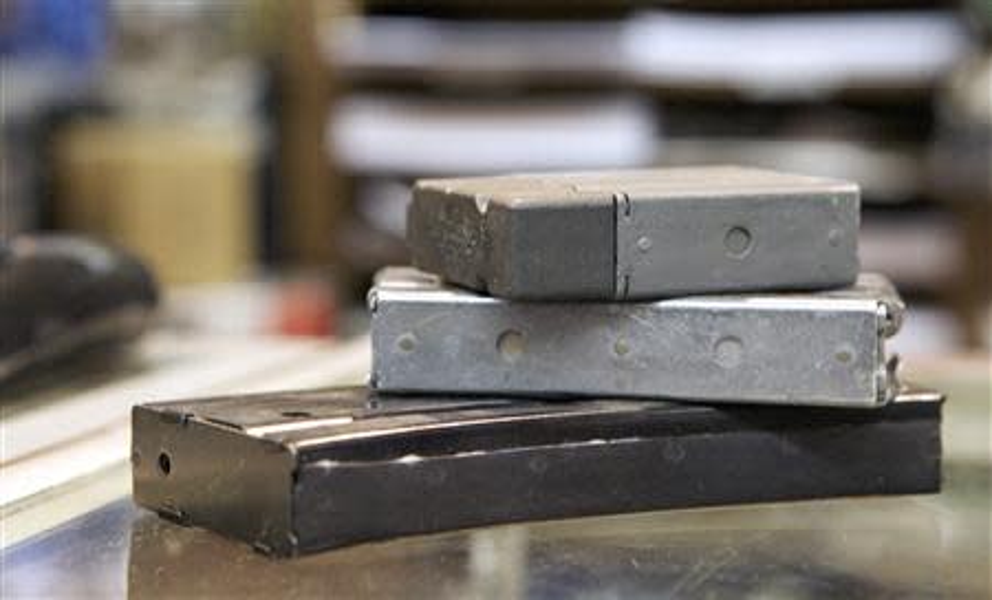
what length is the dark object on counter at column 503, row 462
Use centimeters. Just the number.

18.3

